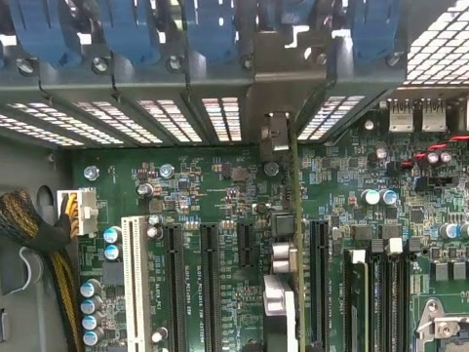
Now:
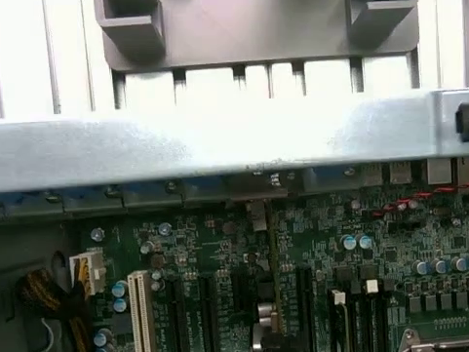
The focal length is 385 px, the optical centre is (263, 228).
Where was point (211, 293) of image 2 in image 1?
[213, 244]
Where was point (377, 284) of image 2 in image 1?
[402, 243]
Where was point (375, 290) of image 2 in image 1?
[399, 250]
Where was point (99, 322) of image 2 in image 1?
[88, 271]
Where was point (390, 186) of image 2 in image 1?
[420, 137]
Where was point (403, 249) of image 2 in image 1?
[430, 209]
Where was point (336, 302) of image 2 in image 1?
[355, 261]
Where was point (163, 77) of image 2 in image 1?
hidden
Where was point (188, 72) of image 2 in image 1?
hidden
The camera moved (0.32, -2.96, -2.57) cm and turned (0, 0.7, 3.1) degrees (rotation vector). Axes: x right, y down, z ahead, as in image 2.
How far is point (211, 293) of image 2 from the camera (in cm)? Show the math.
In image 1: (213, 244)
Lens distortion: small
Corrected for the turn = (213, 244) rotated by (0, -0.7, -3.1) degrees = (209, 247)
Disparity in y = 247 - 293 = -46 px
Pixels from centre = 247 - 228 = 19 px
Depth = (focal length * move down - pixels from centre * move ahead) / disparity = (385 * (-2.96) - 19 * (-2.57)) / (-46) = (-1139.6 - (-48.83)) / (-46) = -1090.77 / (-46) = 23.7 cm
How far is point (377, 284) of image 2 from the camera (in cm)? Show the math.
In image 1: (402, 243)
Lens distortion: small
Corrected for the turn = (402, 243) rotated by (0, -0.7, -3.1) degrees = (397, 236)
Disparity in y = 236 - 284 = -48 px
Pixels from centre = 236 - 228 = 8 px
Depth = (focal length * move down - pixels from centre * move ahead) / disparity = (385 * (-2.96) - 8 * (-2.57)) / (-48) = (-1139.6 - (-20.56)) / (-48) = -1119.04 / (-48) = 23.3 cm
